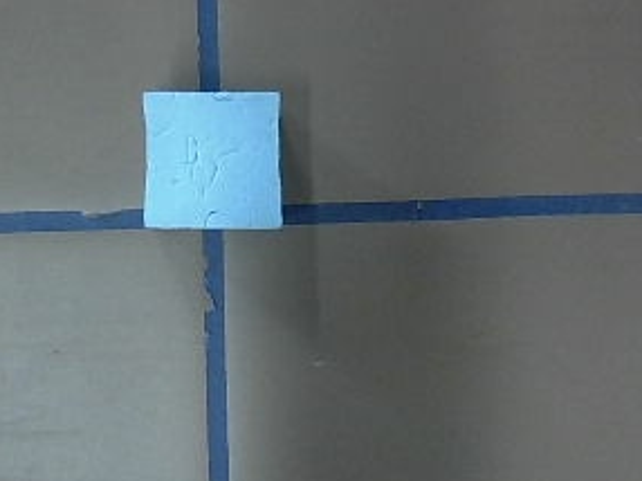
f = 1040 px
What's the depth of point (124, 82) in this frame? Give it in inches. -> It's 19.7 in away.
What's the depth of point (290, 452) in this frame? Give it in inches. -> It's 20.3 in away.
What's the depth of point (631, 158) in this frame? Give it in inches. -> It's 20.6 in away.
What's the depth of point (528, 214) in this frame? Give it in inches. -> It's 20.5 in away.
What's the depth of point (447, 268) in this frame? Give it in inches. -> It's 20.4 in away.
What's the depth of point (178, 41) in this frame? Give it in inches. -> It's 19.8 in away.
